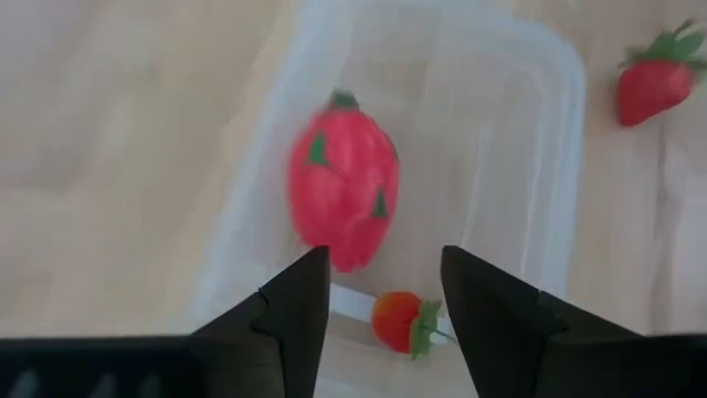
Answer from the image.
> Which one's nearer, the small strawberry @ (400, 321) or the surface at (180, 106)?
The small strawberry @ (400, 321) is closer.
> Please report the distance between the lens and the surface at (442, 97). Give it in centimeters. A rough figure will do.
Estimated at 20 centimeters.
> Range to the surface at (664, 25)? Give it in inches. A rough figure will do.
It's 9 inches away.
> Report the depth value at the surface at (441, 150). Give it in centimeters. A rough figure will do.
Maybe 19 centimeters.
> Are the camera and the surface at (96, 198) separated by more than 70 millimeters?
yes
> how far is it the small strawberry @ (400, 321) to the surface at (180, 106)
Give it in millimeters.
roughly 156 millimeters
